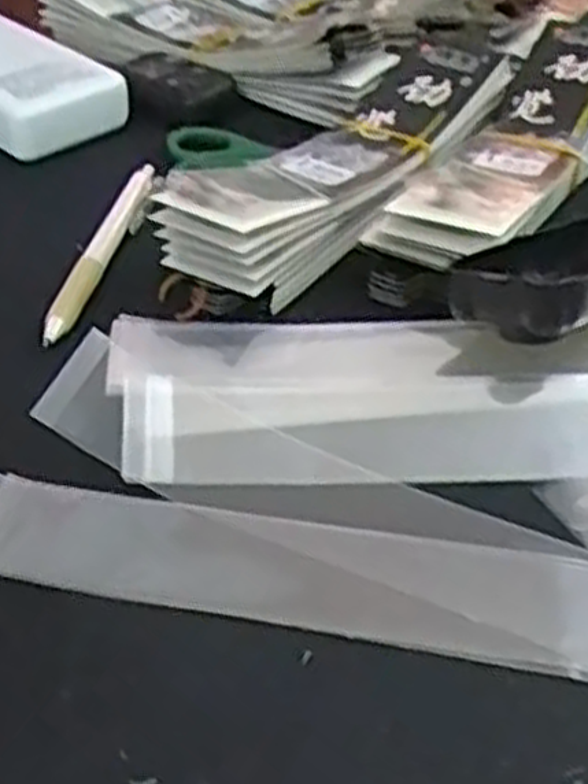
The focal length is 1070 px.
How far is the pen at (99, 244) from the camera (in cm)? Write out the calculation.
Edge pixels: (155, 170), (41, 344)
Real size across the view ≈ 8.9 cm
Apparent size = √((155 - 41)² + (344 - 170)²) = 208 px
Depth = focal length · real size / apparent size = 1070 · 8.9 / 208 = 45.8 cm
